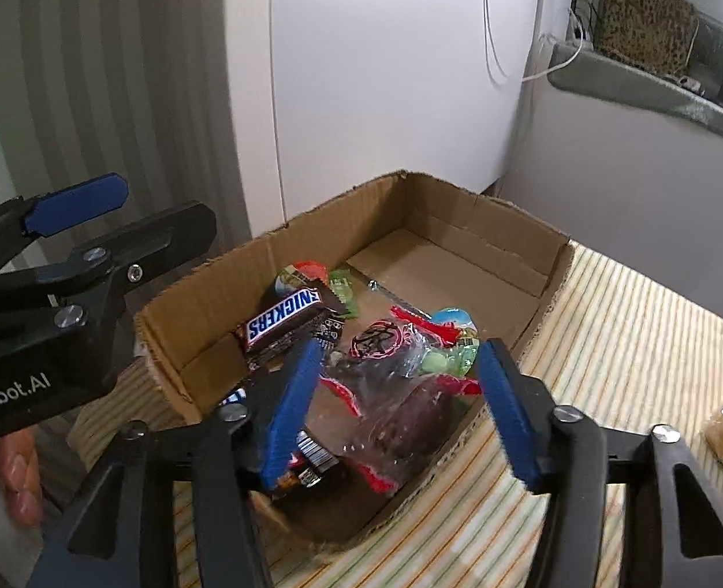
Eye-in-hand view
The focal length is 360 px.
The open cardboard box near x=203, y=285 sits 7.6 inches from the camera.
Relative to the camera, the surface at x=621, y=183 sits at a depth of 21.5 inches.
Looking through the camera, the desk near x=452, y=551 is about 5.4 inches away.
For the surface at x=155, y=270 versus the surface at x=278, y=281, the deeper object is the surface at x=278, y=281.
In this image, the depth of the surface at x=306, y=16 is roughly 7.8 inches.
Looking at the surface at x=524, y=451 and the surface at x=592, y=70, the camera sits closer to the surface at x=524, y=451.
Looking through the camera, the surface at x=387, y=281 is about 10.6 inches away.
